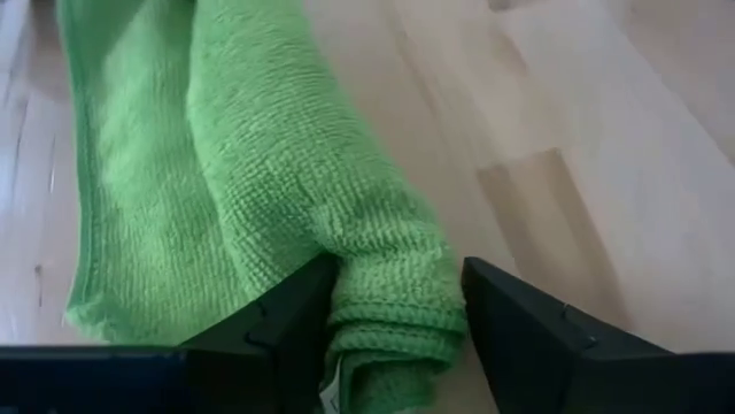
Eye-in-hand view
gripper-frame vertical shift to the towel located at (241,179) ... up 0.028 m
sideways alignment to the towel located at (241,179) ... left 0.046 m
